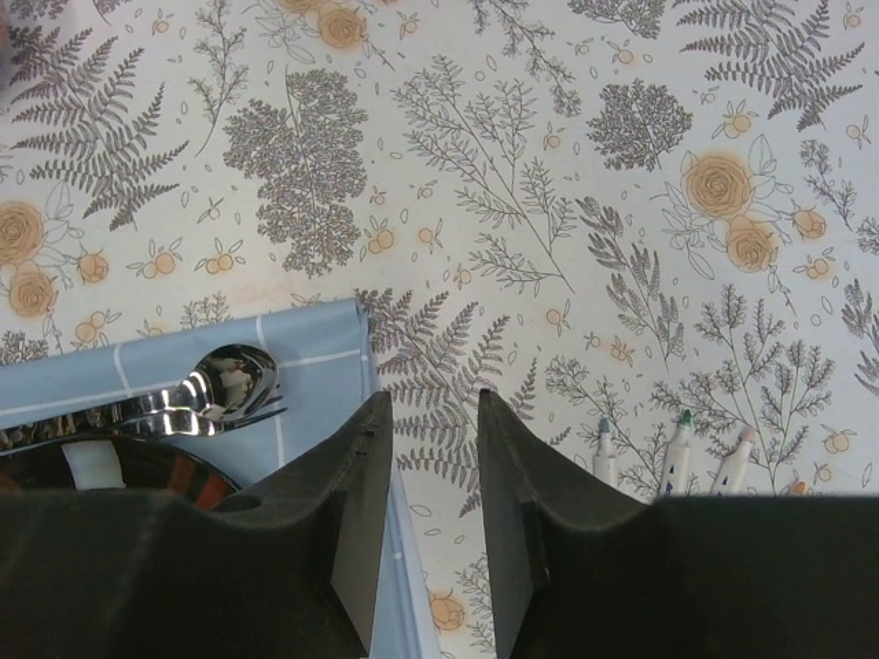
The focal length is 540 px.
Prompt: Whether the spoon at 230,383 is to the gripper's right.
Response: No.

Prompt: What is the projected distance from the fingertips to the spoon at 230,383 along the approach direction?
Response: 8.1 cm.

